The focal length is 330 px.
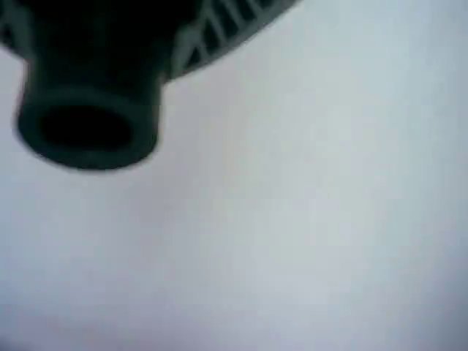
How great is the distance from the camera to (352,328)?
0.247 metres
